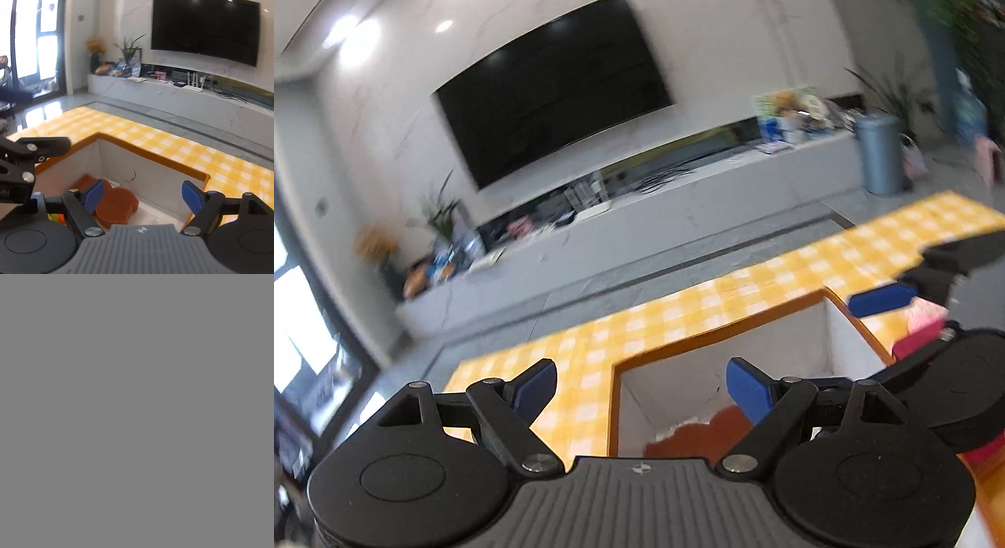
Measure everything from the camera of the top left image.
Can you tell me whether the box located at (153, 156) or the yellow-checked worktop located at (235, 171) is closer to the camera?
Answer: The box
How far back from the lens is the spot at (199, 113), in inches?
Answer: 63.0 inches
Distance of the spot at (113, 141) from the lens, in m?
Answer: 0.292 metres
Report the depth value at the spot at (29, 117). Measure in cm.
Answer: 174.9 centimetres
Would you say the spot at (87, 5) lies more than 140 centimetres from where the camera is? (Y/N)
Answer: Y
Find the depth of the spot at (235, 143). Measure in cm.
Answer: 129.7 centimetres
